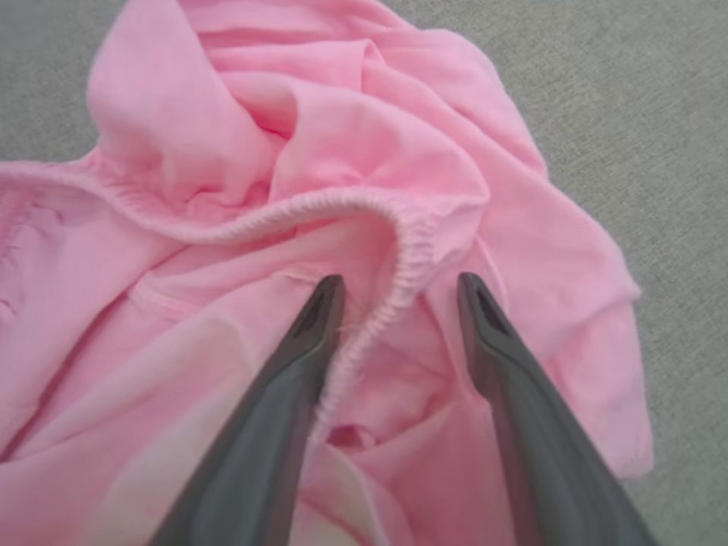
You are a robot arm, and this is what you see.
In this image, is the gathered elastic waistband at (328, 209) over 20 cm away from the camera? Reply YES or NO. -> NO.
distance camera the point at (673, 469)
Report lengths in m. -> 0.12 m.
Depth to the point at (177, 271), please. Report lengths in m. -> 0.13 m.
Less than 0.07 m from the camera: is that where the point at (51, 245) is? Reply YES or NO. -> NO.
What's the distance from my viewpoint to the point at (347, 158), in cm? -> 12 cm.
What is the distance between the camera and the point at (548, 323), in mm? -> 104 mm.
